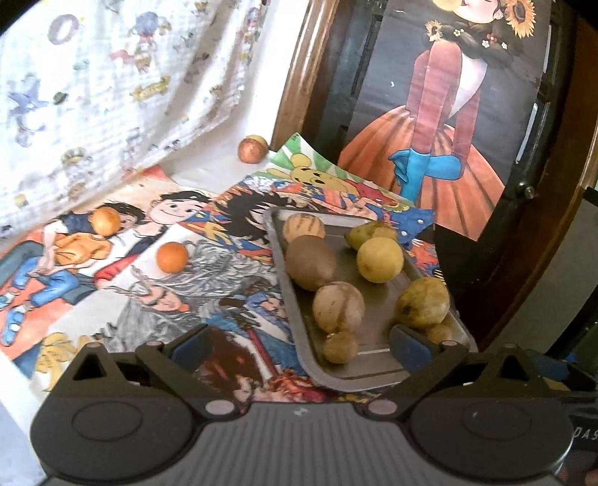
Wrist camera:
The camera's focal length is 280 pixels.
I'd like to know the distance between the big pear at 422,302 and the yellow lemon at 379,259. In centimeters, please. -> 7.8 cm
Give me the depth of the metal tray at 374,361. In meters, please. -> 0.226 m
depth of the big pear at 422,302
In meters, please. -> 0.251 m
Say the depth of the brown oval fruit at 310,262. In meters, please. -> 0.270 m
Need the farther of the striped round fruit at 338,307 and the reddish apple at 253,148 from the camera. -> the reddish apple
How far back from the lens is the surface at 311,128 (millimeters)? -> 844 mm
